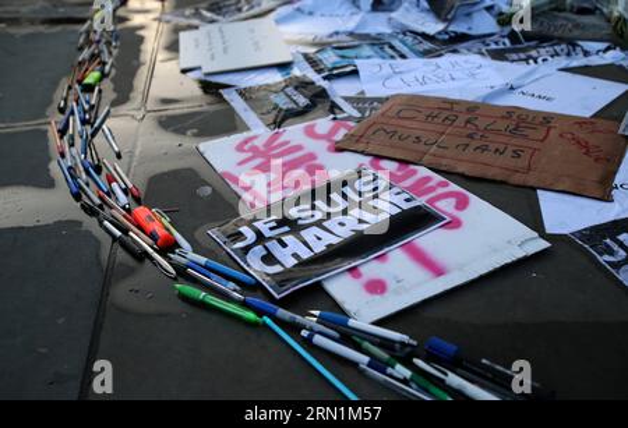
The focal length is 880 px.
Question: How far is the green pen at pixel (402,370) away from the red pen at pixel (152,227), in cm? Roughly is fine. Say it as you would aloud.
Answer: Thirty-nine centimetres

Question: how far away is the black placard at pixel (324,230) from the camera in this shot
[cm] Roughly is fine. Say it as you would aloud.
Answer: One hundred eleven centimetres

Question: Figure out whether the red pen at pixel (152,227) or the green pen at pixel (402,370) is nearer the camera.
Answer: The green pen

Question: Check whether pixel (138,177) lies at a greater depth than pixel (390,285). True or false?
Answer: True

